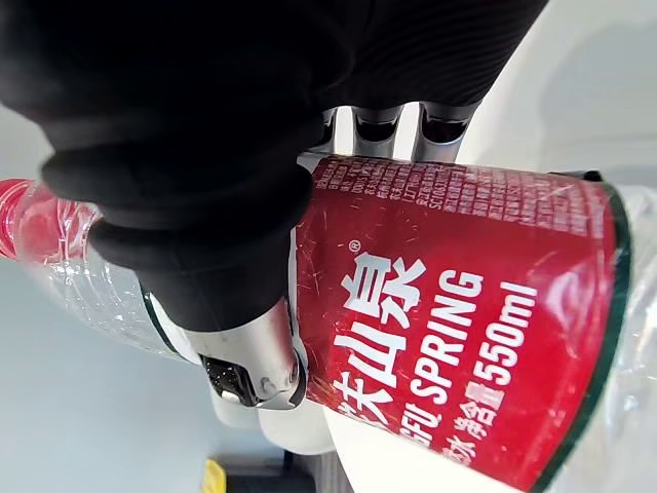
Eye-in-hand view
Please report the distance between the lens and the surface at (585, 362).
Approx. 2.2 in.
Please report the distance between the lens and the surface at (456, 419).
Approx. 2.7 in.
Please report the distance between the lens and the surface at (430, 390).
Approx. 2.7 in.
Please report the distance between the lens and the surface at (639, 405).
Approx. 2.5 in.
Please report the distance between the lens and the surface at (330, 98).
Approx. 2.5 in.
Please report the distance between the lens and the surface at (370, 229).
Approx. 2.9 in.
